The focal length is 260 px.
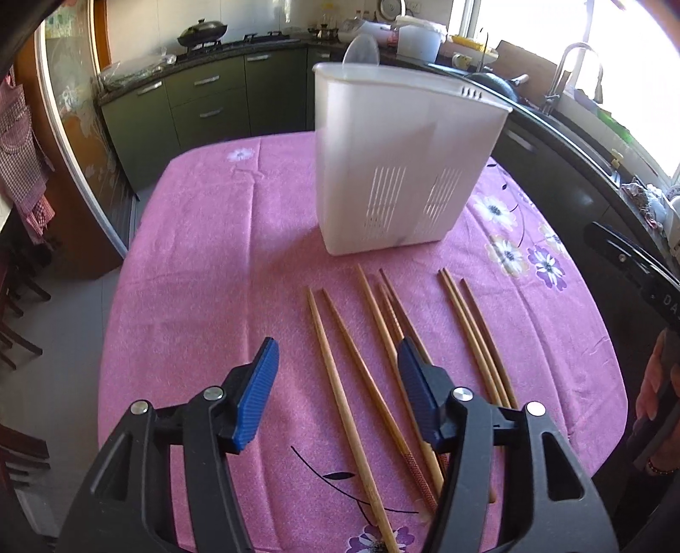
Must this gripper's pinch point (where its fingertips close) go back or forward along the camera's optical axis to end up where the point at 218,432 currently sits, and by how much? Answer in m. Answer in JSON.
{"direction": "back", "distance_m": 0.070}

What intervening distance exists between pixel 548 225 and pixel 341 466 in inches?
16.76

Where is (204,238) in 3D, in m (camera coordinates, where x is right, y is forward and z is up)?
(-0.136, 0.242, 0.042)

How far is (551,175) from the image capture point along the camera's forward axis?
1.582 ft

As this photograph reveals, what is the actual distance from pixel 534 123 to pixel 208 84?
1.528 m

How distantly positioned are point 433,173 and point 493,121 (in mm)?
65

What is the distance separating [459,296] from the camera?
0.219 metres

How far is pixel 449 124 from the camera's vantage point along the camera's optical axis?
13.8 centimetres

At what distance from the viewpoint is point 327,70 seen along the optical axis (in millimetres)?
139

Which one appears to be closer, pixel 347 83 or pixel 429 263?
pixel 347 83

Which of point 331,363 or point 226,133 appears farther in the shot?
point 226,133

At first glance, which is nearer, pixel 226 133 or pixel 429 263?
pixel 429 263

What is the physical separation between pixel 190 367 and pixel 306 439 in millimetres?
102

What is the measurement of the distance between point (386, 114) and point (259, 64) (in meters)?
1.568

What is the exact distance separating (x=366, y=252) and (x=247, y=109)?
5.184ft

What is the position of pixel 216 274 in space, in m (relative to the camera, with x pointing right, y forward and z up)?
(-0.110, 0.219, 0.005)

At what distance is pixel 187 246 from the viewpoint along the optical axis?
0.773ft

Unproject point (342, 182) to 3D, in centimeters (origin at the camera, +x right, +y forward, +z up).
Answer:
(0.4, 16.6, 6.5)

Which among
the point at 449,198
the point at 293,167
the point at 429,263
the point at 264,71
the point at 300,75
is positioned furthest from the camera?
the point at 300,75

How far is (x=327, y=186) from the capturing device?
17.5 centimetres

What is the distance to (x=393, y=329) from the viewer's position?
0.660 feet

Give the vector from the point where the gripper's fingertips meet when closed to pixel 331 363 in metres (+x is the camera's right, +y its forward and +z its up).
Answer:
(-0.004, 0.050, -0.025)

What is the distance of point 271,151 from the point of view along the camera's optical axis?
1.129 feet

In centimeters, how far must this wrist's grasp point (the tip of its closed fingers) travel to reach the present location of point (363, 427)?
7.4

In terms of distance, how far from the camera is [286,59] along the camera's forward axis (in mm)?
1129

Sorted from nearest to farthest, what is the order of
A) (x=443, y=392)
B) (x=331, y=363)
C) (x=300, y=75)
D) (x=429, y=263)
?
(x=443, y=392), (x=331, y=363), (x=429, y=263), (x=300, y=75)

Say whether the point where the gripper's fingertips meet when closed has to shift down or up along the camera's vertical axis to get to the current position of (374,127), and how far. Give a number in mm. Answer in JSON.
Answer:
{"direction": "up", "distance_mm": 124}
